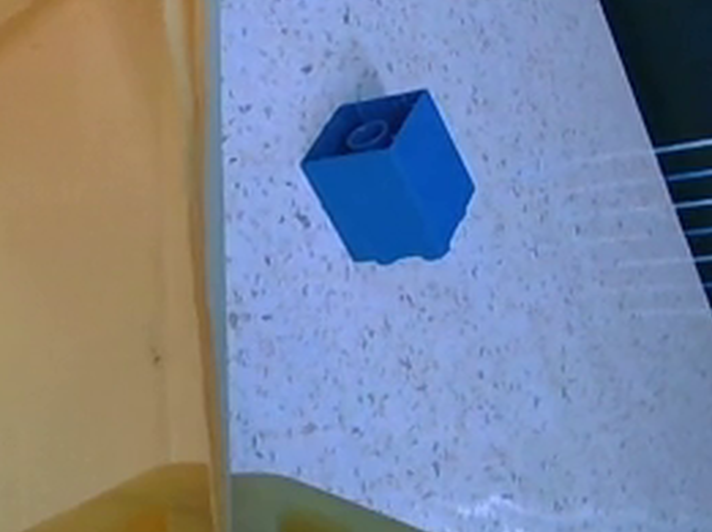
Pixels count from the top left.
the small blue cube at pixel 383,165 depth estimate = 30.2 cm
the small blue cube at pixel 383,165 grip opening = 4.2 cm
